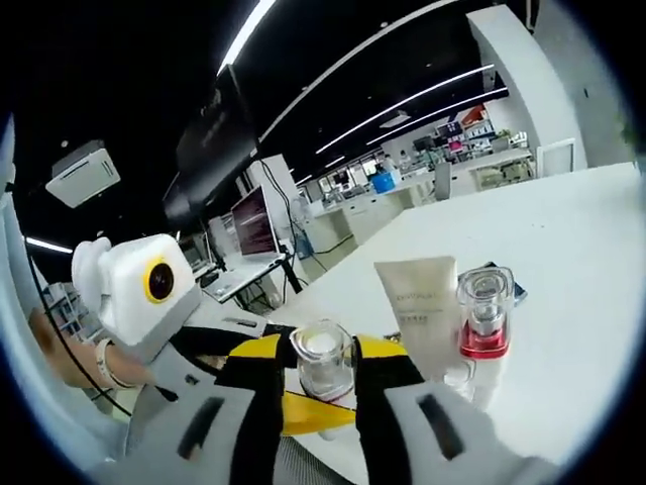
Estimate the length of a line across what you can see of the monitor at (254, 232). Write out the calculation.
True size ≈ 22.1 cm
Opposite edges: (245, 196), (260, 253)
Size in the image = √((260 - 245)² + (253 - 196)²) = 59 px
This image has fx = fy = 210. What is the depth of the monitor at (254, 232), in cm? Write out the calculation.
Distance from the camera = focal length × true size / size in the image = 210 × 22.1 / 59 = 78.7 cm
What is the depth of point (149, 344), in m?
0.086
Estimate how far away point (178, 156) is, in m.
0.826
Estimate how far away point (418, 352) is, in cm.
13.9
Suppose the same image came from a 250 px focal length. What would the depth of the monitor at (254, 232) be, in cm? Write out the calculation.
Distance from the camera = focal length × true size / size in the image = 250 × 22.1 / 59 = 93.6 cm
